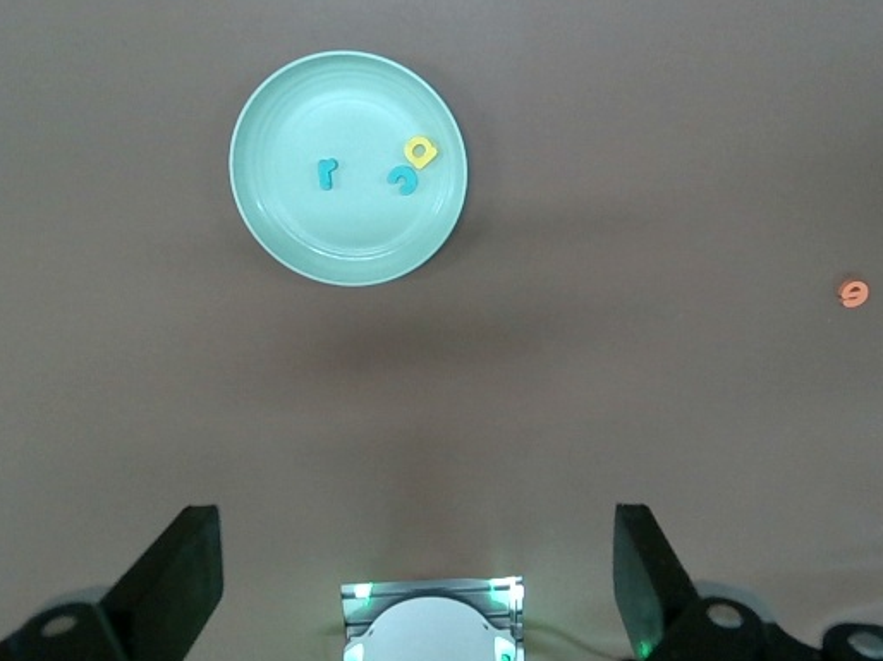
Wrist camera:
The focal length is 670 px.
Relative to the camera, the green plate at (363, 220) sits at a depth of 0.59 m.
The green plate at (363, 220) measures 0.20 m across.
